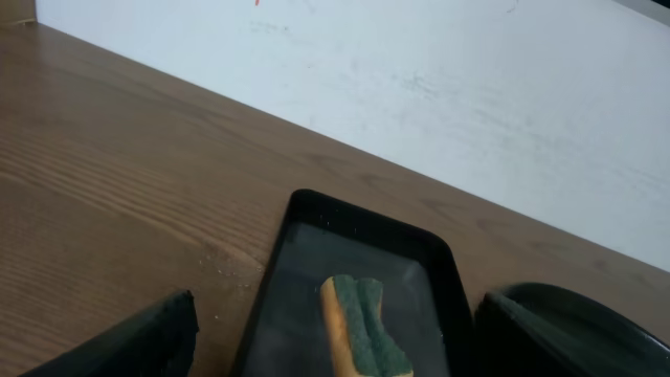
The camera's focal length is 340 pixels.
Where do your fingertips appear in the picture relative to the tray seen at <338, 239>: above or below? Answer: Below.
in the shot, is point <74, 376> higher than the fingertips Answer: No.
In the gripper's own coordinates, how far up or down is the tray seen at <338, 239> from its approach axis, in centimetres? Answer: Down 14.7cm.
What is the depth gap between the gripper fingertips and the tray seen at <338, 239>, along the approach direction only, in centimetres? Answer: 24.9cm.
